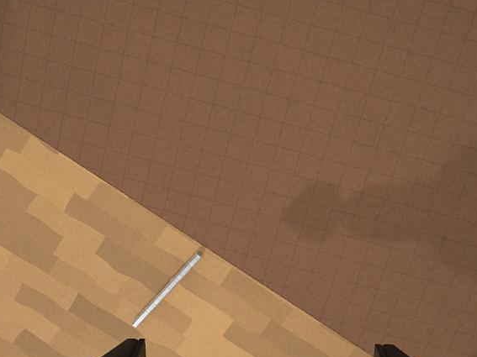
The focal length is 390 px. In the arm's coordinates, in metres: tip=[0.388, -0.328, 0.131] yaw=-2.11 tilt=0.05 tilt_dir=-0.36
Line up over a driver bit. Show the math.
Driver bit: pixel (166, 289)
Where the gripper would land: (262, 232)
Offset right in the image: about -0.057 m
Offset up in the image: about -0.035 m
Image right, in the arm's axes = (cos(yaw), sin(yaw)) = (cos(-2.11), sin(-2.11)) = (-0.513, -0.858)
Image up, in the arm's axes = (-sin(yaw), cos(yaw)) = (0.858, -0.513)
Move = offset right * image right + offset up * image up = -0.057 * (-0.513, -0.858) + (-0.035) * (0.858, -0.513) = (-0.001, 0.067) m
Target = tip + move = (0.388, -0.328) + (-0.001, 0.067) = (0.387, -0.261) m
Distance to move = sqrt((-0.001)^2 + 0.067^2) = 0.067 m
Already lined up (within 0.02 m)? 0.067 >= 0.02, so no
